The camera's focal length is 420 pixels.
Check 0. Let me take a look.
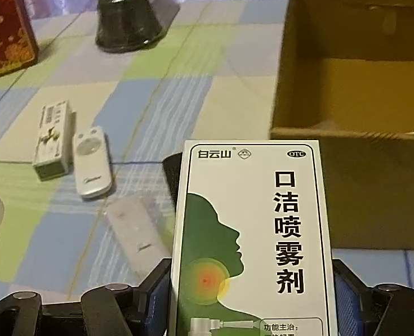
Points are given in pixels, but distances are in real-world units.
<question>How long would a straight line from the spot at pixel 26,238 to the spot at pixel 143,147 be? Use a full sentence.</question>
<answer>The spot at pixel 143,147 lies at a distance from the spot at pixel 26,238 of about 17.2 centimeters.</answer>
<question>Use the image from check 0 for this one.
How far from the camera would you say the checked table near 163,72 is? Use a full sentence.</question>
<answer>The camera sees the checked table near 163,72 at a depth of 61.4 centimeters.</answer>
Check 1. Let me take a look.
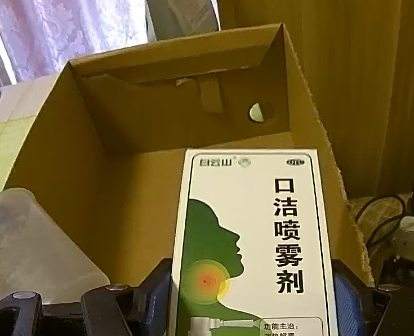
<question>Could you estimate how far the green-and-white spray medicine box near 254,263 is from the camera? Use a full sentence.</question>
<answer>The green-and-white spray medicine box near 254,263 lies at roughly 12.6 centimeters from the camera.</answer>
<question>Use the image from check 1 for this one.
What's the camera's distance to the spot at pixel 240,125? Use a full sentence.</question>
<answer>In camera coordinates, the spot at pixel 240,125 has a depth of 43.4 centimeters.</answer>
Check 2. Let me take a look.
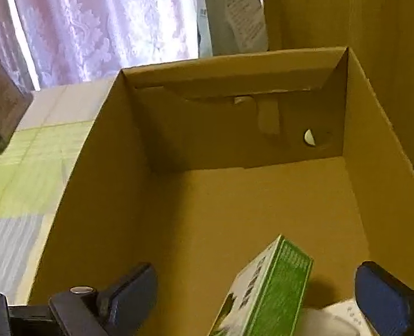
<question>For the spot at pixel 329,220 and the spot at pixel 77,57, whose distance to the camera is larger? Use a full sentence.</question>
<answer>Checking the spot at pixel 329,220 against the spot at pixel 77,57, the farther from the camera turns out to be the spot at pixel 77,57.</answer>
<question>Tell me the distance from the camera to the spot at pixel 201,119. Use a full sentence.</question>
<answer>The z-distance from the camera to the spot at pixel 201,119 is 40.1 centimeters.</answer>
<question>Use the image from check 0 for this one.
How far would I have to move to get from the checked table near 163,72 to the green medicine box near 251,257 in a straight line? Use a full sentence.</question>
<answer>The distance separating the checked table near 163,72 and the green medicine box near 251,257 is roughly 52.2 centimeters.</answer>
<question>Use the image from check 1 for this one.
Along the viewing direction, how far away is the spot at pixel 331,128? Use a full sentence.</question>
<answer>The estimated depth of the spot at pixel 331,128 from the camera is 77.2 centimeters.</answer>
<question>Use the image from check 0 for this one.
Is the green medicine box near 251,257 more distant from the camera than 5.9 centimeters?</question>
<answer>yes</answer>
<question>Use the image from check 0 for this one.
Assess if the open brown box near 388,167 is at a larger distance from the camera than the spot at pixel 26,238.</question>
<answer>no</answer>
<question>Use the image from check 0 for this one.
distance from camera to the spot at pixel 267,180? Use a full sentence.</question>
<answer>The camera sees the spot at pixel 267,180 at a depth of 14.2 centimeters.</answer>
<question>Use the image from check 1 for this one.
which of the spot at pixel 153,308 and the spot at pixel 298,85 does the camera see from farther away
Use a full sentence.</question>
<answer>Of the spot at pixel 153,308 and the spot at pixel 298,85, the one with the larger depth is the spot at pixel 298,85.</answer>
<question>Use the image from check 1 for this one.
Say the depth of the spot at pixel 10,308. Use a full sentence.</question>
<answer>In camera coordinates, the spot at pixel 10,308 has a depth of 8.0 centimeters.</answer>
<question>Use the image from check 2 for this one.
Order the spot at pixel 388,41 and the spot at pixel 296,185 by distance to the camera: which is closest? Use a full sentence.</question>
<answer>Weighing the spot at pixel 388,41 against the spot at pixel 296,185 for camera distance, the nearer is the spot at pixel 296,185.</answer>
